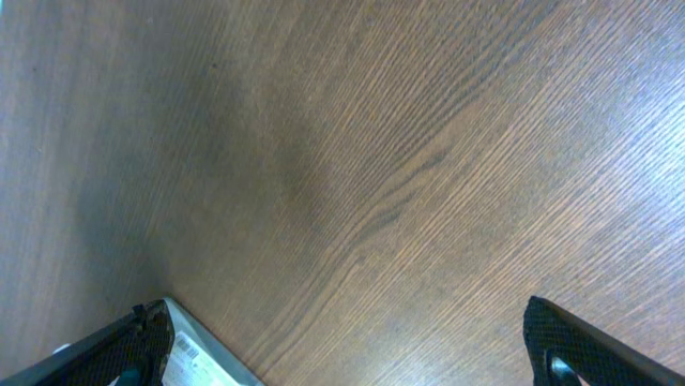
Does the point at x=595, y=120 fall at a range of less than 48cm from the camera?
yes
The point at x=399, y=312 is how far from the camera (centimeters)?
26
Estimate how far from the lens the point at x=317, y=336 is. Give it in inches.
12
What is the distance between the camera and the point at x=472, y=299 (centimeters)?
24
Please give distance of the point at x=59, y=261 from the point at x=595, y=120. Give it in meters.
0.54
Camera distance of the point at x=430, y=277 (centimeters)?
25
